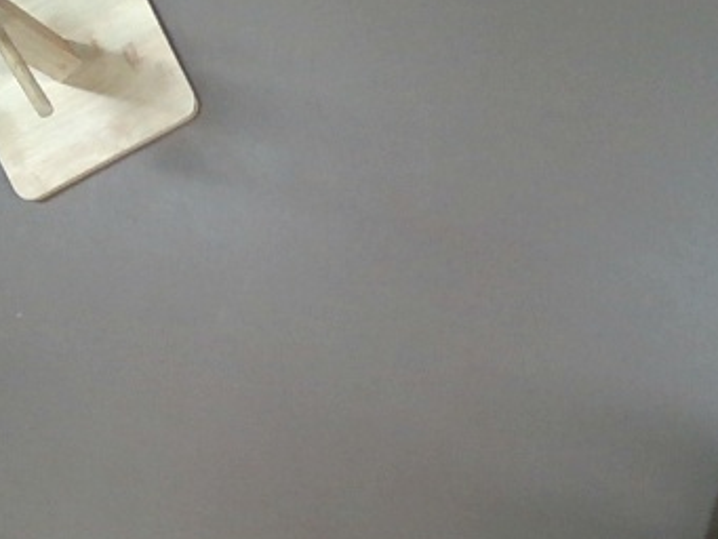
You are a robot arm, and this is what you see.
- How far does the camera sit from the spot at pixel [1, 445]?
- 25.5 in
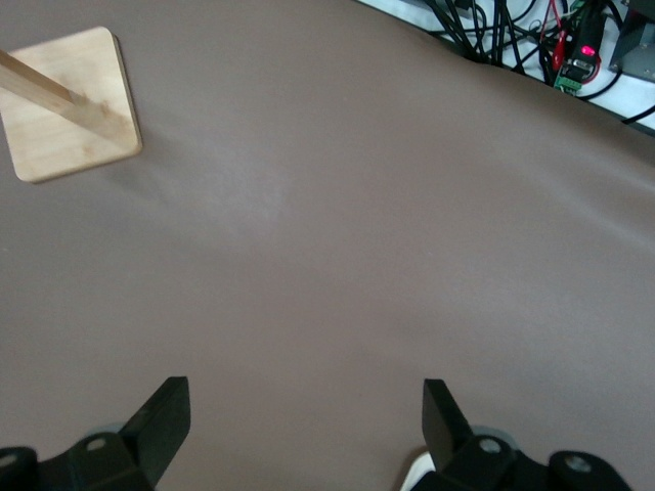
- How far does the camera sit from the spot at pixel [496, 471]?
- 3.7 in
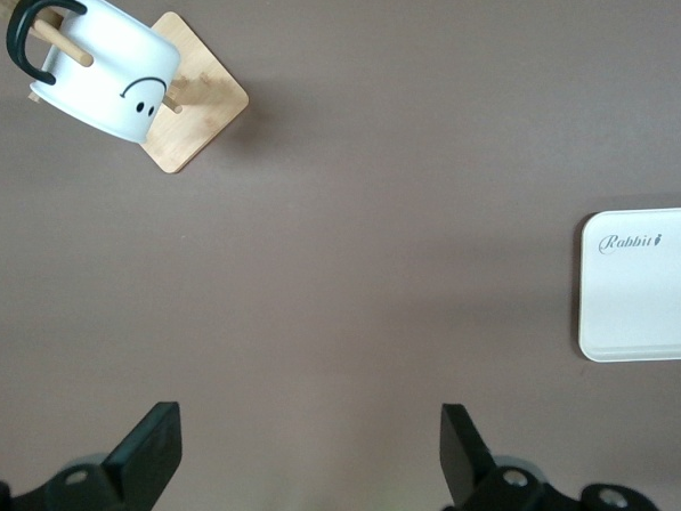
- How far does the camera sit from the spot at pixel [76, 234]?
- 25.8 in
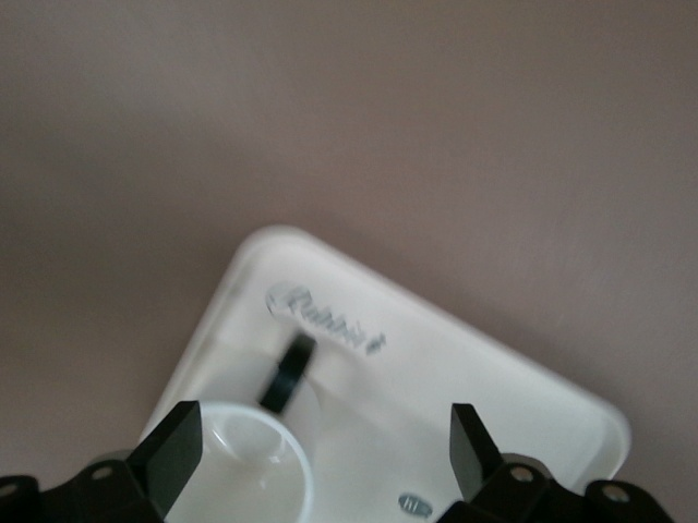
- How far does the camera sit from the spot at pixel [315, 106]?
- 11.0 in
